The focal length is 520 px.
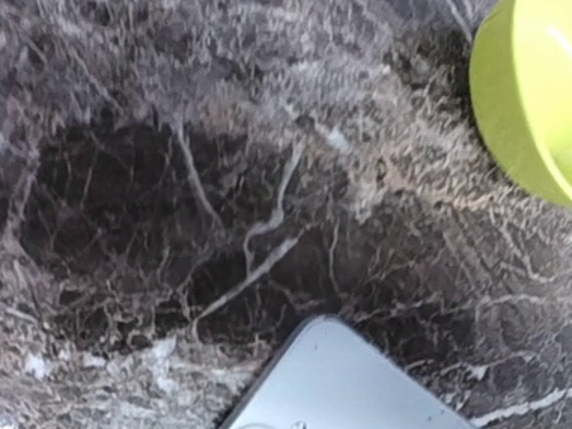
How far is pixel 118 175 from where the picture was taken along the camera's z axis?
0.537 feet

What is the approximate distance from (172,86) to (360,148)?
7.4 centimetres

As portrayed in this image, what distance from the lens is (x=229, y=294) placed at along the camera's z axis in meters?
0.176

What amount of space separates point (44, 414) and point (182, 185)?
0.092 metres

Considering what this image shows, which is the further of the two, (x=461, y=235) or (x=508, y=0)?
(x=461, y=235)

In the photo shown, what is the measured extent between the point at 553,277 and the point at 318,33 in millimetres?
162

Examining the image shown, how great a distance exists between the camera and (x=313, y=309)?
18.7 cm

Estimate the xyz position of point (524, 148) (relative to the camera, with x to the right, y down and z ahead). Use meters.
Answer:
(0.086, -0.023, 0.171)

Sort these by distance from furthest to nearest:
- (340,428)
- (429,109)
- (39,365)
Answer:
(429,109) > (340,428) > (39,365)

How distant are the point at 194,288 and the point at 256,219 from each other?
0.105ft

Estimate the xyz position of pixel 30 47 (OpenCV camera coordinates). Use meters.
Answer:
(-0.086, -0.056, 0.153)

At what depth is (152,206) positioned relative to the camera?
16.8 centimetres

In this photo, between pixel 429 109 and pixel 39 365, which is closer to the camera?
pixel 39 365

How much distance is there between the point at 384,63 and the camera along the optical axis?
7.84 inches

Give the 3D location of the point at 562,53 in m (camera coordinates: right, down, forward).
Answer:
(0.134, -0.077, 0.217)

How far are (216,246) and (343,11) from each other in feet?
0.342

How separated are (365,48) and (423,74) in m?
0.029

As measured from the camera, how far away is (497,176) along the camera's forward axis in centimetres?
21.8

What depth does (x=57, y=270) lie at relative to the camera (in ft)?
0.513

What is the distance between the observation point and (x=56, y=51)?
156mm

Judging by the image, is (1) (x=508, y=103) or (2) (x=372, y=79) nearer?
(1) (x=508, y=103)

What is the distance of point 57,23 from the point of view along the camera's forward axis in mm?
156

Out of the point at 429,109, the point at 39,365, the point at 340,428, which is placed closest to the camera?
the point at 39,365
